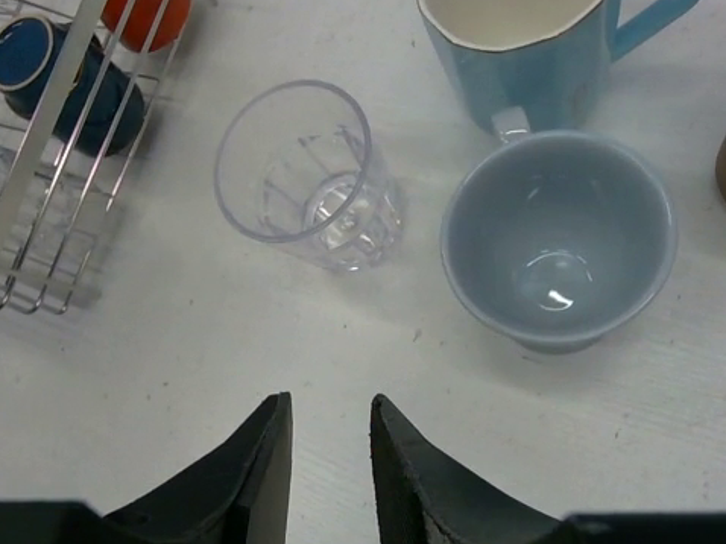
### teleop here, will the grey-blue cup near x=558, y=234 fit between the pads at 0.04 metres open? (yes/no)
no

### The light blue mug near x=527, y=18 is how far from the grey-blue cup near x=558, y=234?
0.095 metres

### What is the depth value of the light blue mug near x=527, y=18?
0.249 metres

